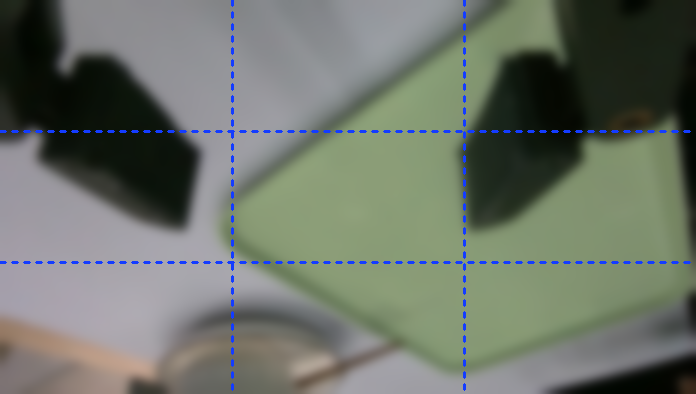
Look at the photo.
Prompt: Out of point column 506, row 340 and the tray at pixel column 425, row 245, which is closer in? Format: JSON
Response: {"answer": "tray at pixel column 425, row 245"}

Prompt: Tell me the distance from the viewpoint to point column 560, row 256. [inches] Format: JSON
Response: {"answer_in": 11.9}

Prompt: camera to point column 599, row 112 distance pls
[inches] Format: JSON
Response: {"answer_in": 2.5}

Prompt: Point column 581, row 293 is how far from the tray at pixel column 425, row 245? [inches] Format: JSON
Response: {"answer_in": 7.6}

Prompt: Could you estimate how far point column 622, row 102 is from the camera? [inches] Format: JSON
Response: {"answer_in": 2.4}

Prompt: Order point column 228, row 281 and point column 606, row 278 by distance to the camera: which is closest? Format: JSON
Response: {"answer": "point column 228, row 281"}

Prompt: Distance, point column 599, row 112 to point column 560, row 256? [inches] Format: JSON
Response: {"answer_in": 11.2}

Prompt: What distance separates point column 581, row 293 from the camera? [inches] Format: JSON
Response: {"answer_in": 13.7}

